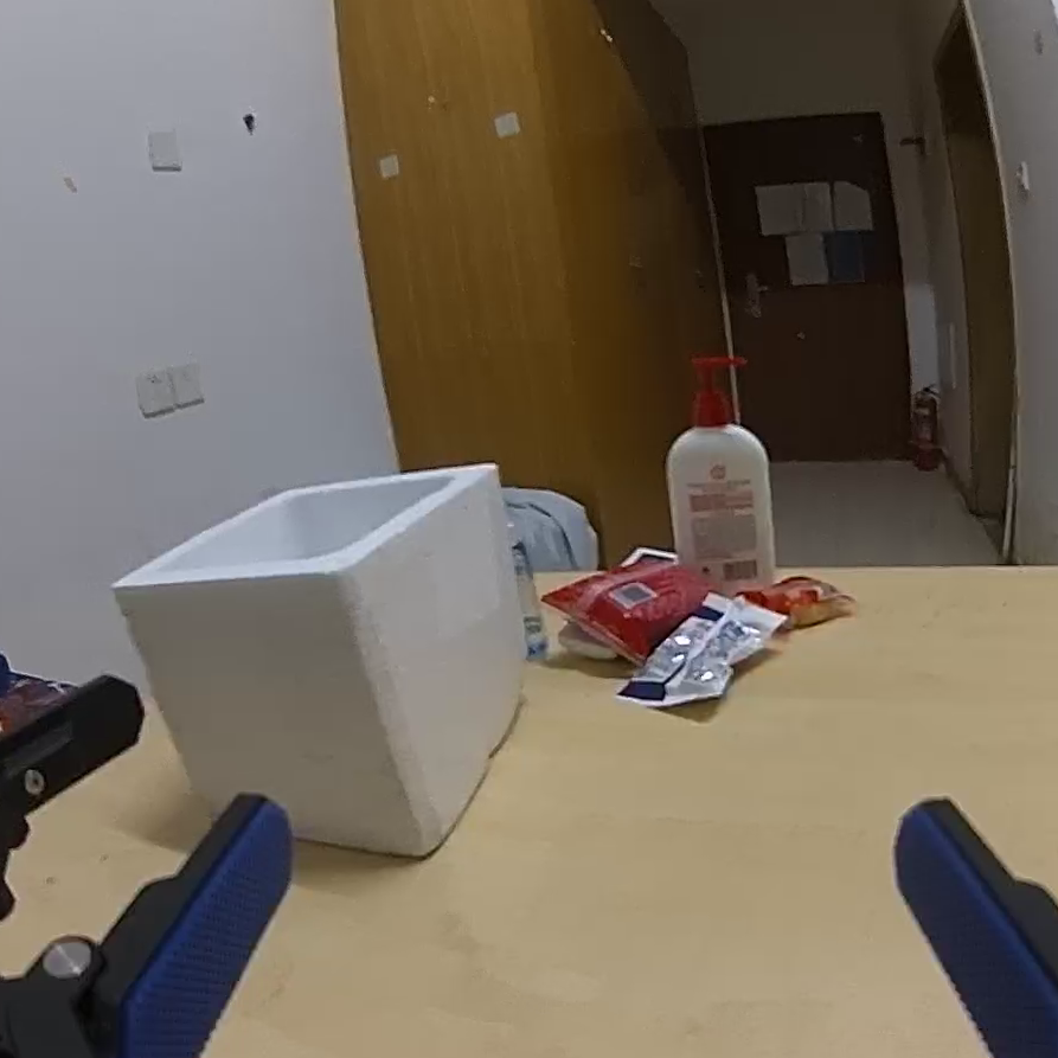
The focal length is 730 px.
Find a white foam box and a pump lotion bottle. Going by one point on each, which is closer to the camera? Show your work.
White foam box: at (329, 645), depth ≈ 30.7 cm
Pump lotion bottle: at (718, 463), depth ≈ 55.5 cm
Depths: 30.7 < 55.5
Closer to the camera: white foam box
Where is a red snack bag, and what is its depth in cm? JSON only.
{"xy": [633, 607], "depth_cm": 50.7}
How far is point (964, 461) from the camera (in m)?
3.011
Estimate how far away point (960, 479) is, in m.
3.141
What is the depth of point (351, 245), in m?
1.771
